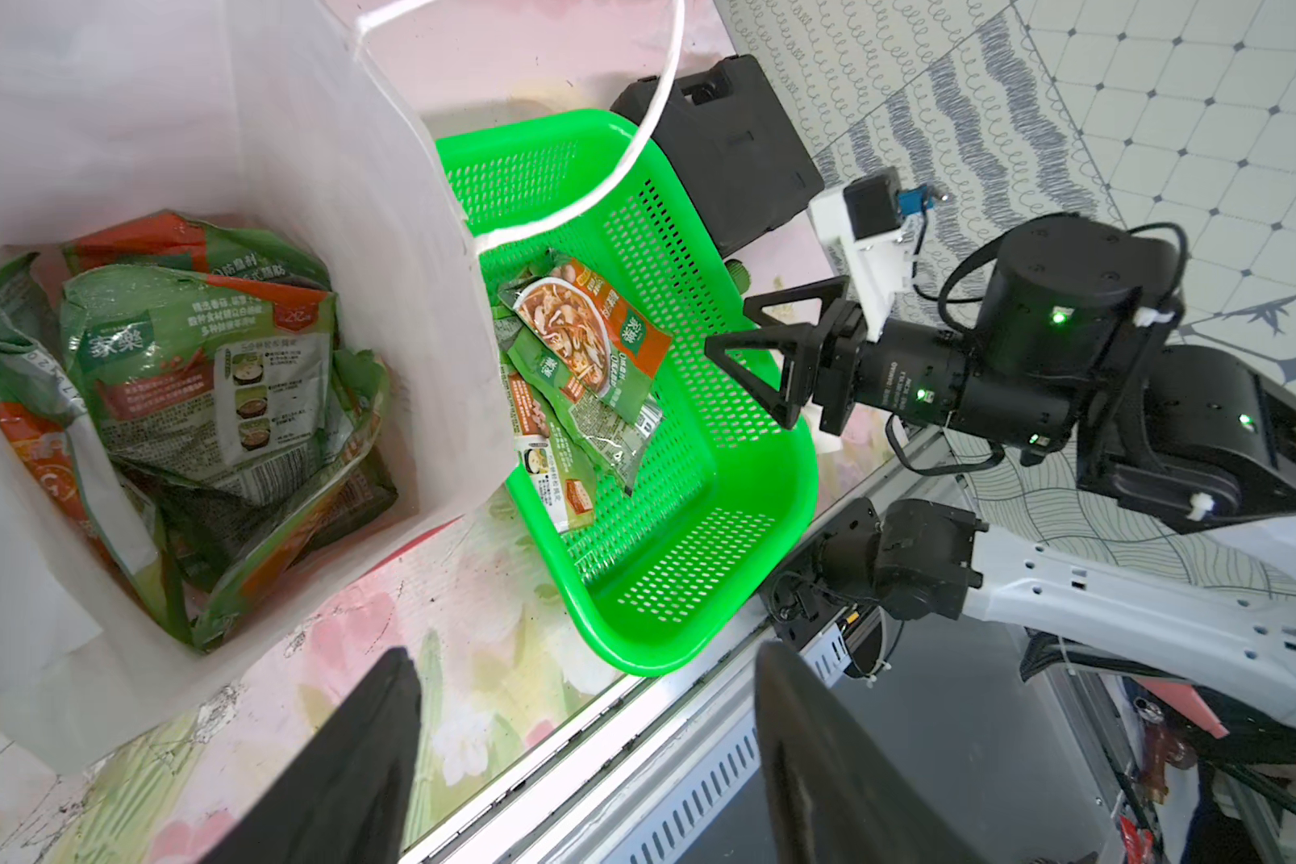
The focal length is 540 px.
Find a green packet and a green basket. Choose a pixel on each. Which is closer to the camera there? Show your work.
Green packet: at (191, 354), depth ≈ 26.7 cm
Green basket: at (681, 549), depth ≈ 47.1 cm
Depths: 26.7 < 47.1
Closer to the camera: green packet
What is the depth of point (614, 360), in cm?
47.2
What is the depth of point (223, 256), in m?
0.293
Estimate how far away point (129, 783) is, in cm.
29.4
